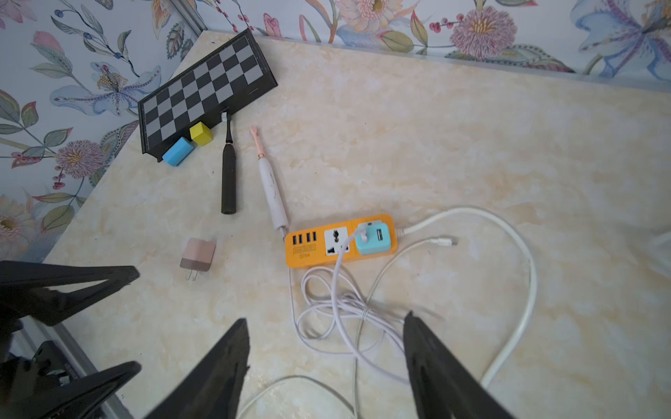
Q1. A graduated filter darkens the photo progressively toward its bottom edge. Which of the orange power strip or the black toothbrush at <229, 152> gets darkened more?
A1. The orange power strip.

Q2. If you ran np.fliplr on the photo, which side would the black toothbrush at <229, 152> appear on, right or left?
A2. Right.

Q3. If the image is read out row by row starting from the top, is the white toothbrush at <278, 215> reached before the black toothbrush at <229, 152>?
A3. No.

